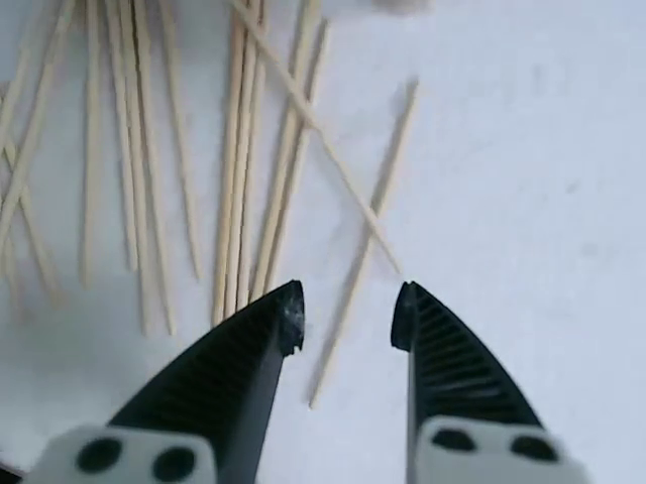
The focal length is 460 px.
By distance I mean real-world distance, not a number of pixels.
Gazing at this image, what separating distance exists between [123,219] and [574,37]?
0.258 metres

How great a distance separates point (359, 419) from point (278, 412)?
4.7cm

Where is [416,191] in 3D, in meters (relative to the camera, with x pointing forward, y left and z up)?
(0.250, -0.054, 0.024)

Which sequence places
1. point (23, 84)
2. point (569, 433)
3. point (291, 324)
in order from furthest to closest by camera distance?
1. point (569, 433)
2. point (23, 84)
3. point (291, 324)

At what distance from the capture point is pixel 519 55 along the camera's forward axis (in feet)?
0.804

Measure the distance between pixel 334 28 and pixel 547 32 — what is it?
114 mm

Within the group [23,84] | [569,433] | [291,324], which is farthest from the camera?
[569,433]

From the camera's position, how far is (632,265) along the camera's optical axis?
262 mm

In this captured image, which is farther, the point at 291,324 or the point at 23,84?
the point at 23,84

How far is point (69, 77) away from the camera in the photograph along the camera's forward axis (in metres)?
0.231

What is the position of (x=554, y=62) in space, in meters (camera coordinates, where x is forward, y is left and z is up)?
(0.246, -0.127, 0.093)

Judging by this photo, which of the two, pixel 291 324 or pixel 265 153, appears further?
pixel 265 153

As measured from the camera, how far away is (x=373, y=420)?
0.266m

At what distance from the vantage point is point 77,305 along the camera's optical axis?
24.5 cm

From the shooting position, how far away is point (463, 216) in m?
0.254

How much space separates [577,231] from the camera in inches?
10.16

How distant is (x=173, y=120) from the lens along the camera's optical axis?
0.237 meters

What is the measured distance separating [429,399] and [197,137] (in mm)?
192

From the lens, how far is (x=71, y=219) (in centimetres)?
23.9

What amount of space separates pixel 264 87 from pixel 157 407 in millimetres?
187

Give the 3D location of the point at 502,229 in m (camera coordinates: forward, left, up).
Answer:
(0.256, -0.103, 0.004)

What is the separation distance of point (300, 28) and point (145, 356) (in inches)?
7.58
